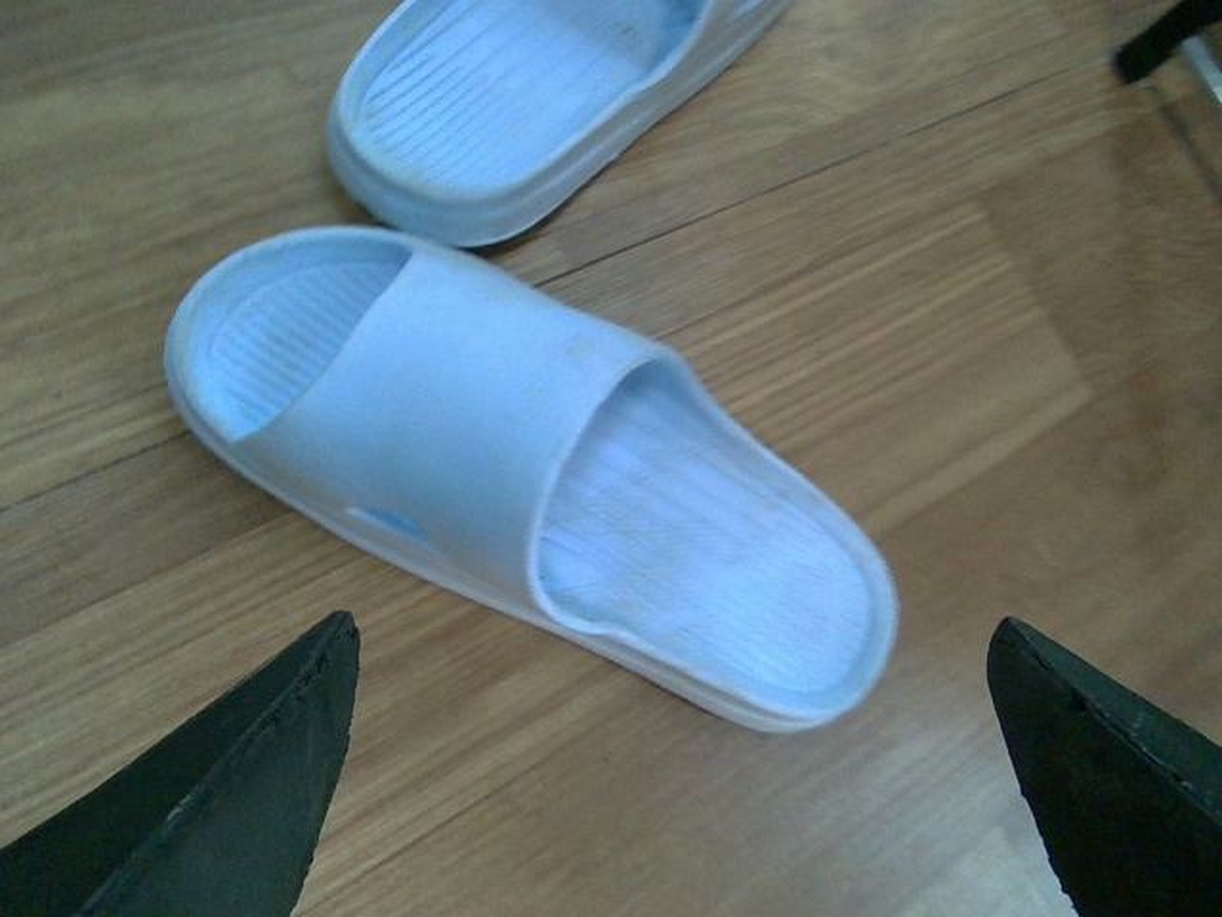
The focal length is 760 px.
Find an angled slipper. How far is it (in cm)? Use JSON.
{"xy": [518, 459], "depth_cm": 18.1}
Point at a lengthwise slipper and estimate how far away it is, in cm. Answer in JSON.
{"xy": [518, 96], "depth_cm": 26.0}
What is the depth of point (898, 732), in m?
0.271
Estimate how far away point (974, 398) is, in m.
0.316
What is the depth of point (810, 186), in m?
0.316
